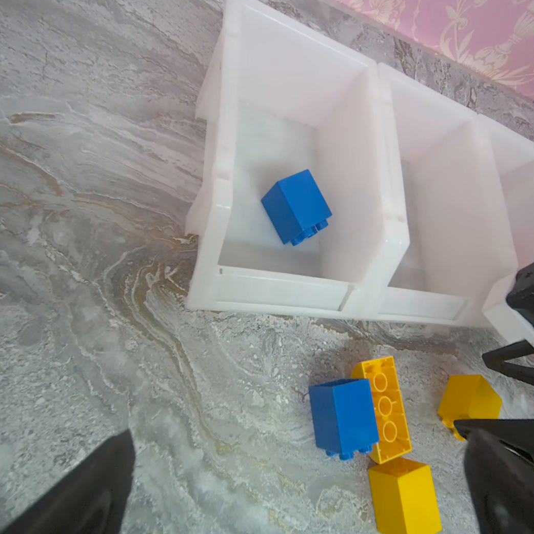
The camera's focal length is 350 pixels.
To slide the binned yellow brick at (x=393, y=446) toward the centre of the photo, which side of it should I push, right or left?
Right

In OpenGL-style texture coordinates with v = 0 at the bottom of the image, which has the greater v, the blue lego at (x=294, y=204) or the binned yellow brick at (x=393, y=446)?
The blue lego

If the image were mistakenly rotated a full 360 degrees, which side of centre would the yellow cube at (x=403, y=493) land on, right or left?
Right

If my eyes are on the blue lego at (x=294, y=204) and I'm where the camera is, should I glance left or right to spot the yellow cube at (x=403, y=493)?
Right

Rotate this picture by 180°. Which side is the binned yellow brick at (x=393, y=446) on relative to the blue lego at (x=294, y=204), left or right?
Left

